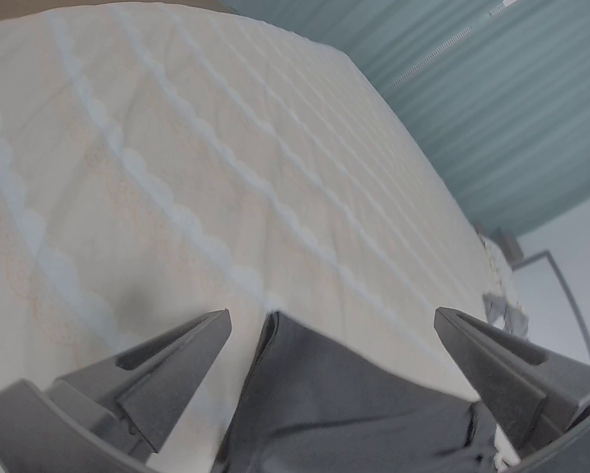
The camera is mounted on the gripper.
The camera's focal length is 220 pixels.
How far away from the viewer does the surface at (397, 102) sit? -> ~1176 mm
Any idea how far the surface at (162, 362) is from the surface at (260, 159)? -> ~188 mm
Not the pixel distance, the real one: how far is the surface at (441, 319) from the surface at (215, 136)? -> ~209 mm
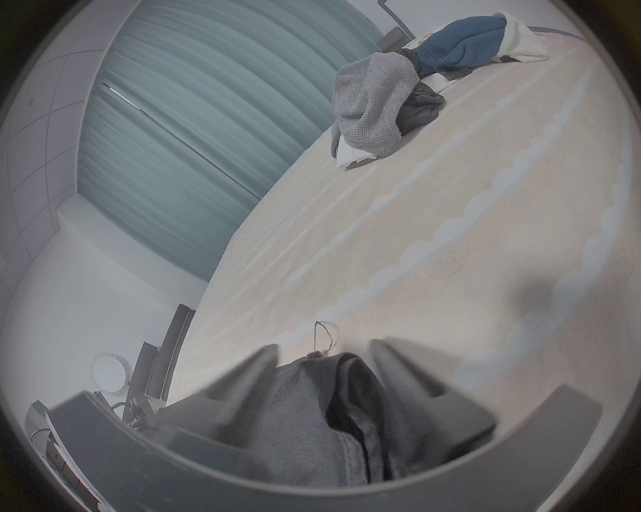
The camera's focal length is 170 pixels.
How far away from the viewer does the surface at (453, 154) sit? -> ~120 mm
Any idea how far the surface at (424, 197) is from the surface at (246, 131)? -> ~1497 mm
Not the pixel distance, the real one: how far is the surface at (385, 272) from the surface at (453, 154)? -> ~129 mm
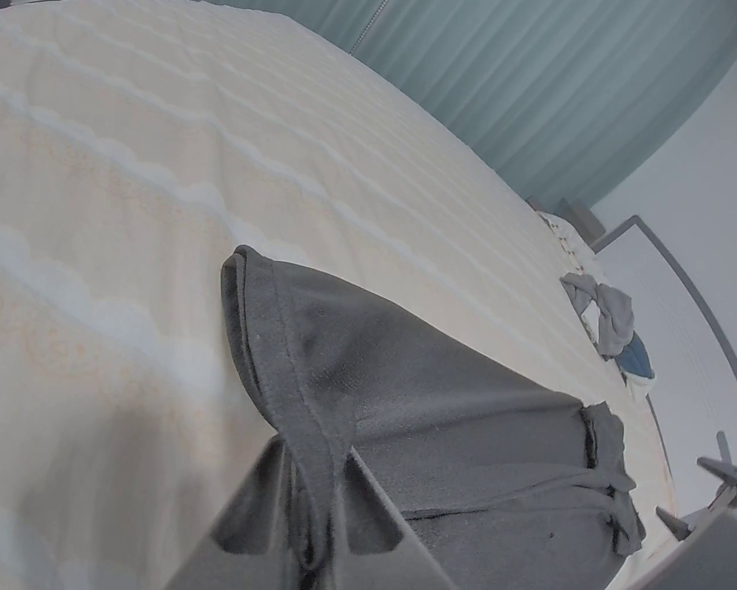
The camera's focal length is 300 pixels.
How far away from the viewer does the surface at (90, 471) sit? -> ~52 mm
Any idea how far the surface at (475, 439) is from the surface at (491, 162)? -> ~1751 mm
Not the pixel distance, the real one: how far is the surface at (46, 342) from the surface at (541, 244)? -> ~1041 mm
